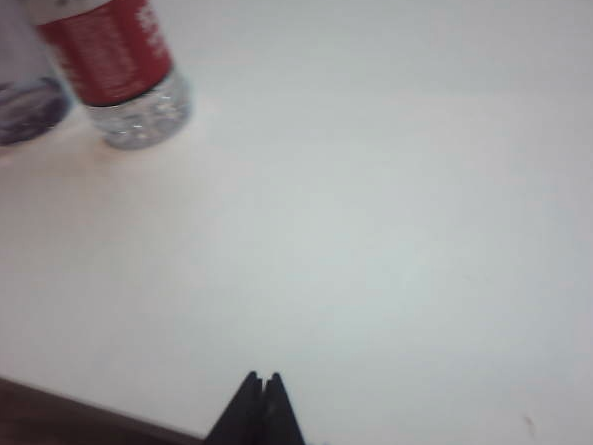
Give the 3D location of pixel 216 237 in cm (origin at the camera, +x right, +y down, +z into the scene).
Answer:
(-4.1, 0.8, 23.6)

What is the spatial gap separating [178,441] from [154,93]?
7.75 inches

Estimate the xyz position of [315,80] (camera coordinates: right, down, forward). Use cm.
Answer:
(1.3, -9.8, 31.1)

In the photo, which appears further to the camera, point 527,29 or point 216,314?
point 527,29

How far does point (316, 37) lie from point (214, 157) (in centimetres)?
14.0

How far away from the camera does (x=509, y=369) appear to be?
164 millimetres

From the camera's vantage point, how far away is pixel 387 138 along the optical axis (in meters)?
0.26

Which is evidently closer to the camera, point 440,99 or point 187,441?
point 187,441

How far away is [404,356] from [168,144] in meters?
0.20

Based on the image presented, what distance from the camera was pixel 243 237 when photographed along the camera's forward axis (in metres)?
0.23

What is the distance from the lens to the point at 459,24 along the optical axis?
0.32m

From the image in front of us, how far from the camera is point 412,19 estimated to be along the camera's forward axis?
336 mm

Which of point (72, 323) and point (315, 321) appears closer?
point (315, 321)

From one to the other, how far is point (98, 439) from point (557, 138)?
9.91 inches

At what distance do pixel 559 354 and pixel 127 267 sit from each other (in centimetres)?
19.6

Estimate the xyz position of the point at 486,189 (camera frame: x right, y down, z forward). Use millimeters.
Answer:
(92, -16, 219)

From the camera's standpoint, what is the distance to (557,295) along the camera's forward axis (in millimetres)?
178

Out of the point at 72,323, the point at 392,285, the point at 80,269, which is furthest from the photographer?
the point at 80,269

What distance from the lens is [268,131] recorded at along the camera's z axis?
0.933 ft

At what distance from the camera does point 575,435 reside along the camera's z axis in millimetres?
146

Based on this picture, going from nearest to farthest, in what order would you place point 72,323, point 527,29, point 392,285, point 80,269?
point 392,285 → point 72,323 → point 80,269 → point 527,29

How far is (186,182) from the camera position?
0.883 ft

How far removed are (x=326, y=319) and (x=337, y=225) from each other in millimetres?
51
